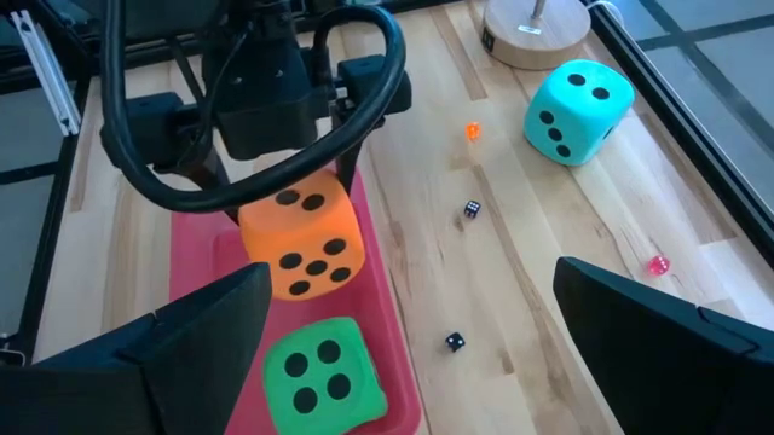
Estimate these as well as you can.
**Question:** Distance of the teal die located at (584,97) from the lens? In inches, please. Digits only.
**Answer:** 15.5

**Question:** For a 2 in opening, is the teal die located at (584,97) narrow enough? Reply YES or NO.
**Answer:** NO.

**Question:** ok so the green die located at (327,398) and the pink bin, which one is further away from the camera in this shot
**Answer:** pink bin

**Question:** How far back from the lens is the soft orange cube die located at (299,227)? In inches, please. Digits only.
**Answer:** 10.6

